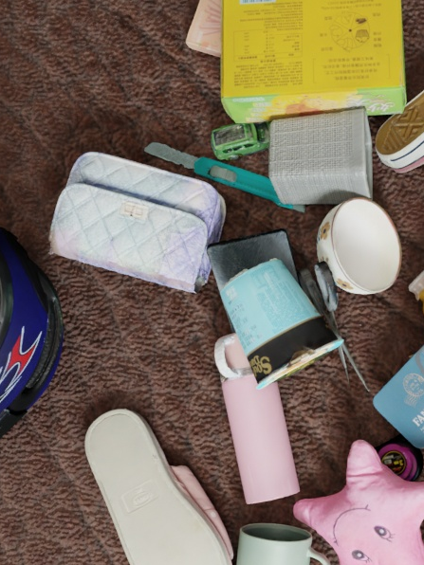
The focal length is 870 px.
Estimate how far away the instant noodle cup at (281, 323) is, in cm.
97.7
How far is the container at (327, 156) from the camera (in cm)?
102.6
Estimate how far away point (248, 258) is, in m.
1.02
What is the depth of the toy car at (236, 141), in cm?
106.7
